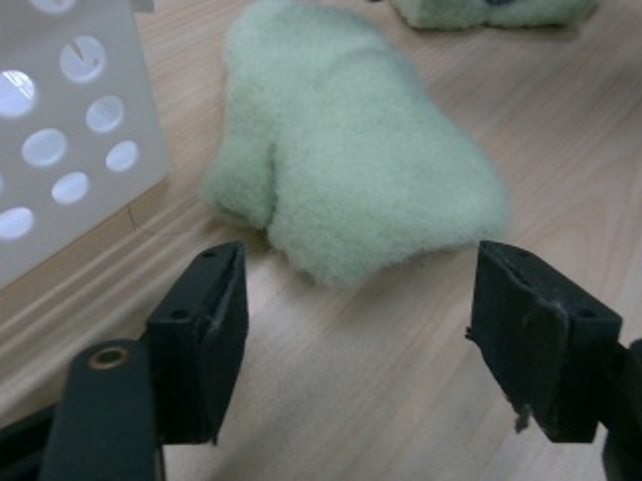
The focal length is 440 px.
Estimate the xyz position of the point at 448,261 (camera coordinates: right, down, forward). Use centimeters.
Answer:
(4.0, 0.7, 13.5)

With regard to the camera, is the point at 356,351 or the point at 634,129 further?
the point at 634,129

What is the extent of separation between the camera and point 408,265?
13.2 cm

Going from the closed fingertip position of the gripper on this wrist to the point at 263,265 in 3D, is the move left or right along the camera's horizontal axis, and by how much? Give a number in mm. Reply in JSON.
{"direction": "left", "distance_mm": 28}

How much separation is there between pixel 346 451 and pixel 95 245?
0.292 feet

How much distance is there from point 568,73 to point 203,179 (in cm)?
16.3

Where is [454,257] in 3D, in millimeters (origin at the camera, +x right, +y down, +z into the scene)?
(42, 5, 136)

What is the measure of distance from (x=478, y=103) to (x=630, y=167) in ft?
0.204

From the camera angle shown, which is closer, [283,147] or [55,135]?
[55,135]

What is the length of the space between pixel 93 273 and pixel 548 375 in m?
0.113

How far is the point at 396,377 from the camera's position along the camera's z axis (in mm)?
115

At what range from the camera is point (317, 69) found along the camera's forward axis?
0.134 m

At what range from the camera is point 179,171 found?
0.465 ft

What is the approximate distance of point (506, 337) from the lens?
83 millimetres

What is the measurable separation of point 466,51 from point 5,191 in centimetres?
17.7

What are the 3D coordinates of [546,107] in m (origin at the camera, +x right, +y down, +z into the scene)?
(0.092, -0.054, 0.175)

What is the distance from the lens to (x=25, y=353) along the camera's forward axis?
10.9 centimetres

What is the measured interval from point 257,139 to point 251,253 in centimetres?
3.4

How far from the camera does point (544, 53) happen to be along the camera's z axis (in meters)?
0.194

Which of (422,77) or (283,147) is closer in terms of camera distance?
(283,147)

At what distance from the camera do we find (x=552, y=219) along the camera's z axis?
147 millimetres

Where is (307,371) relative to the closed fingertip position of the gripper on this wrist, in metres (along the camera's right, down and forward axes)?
(-0.015, 0.027, 0.001)

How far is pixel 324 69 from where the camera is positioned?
134 mm

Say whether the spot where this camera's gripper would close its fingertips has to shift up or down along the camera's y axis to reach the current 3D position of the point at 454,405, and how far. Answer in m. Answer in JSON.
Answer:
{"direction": "down", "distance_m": 0.036}

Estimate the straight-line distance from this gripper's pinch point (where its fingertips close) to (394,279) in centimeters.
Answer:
2.0

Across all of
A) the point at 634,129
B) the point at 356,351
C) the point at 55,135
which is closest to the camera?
the point at 55,135

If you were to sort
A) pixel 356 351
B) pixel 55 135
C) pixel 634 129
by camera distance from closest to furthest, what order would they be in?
1. pixel 55 135
2. pixel 356 351
3. pixel 634 129
